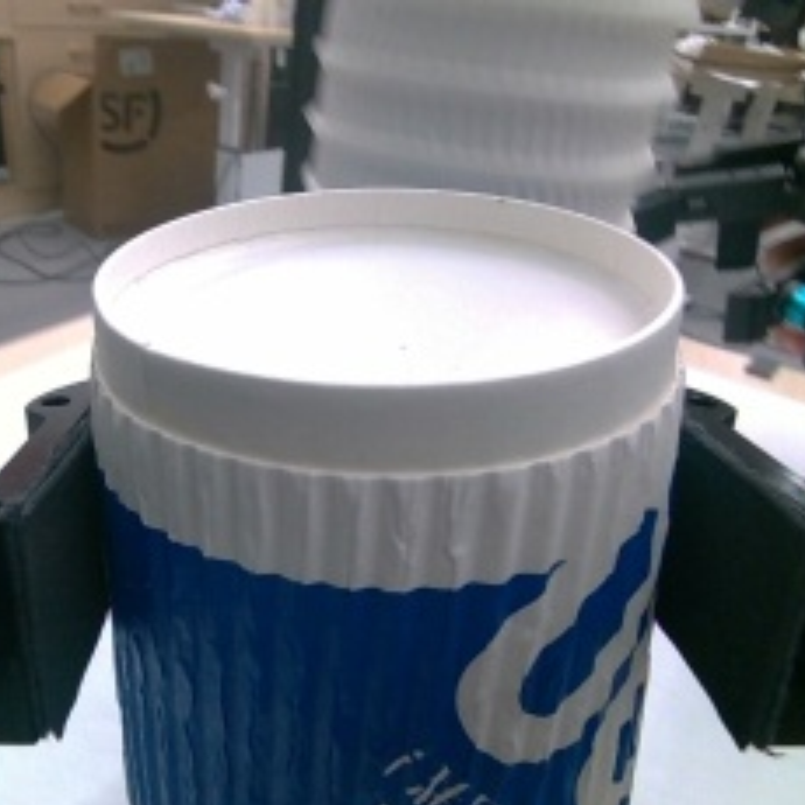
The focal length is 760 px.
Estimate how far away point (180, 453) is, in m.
0.070
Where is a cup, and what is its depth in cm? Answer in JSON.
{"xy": [383, 526], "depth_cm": 6.5}
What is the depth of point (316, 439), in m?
0.064
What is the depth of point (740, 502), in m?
0.081
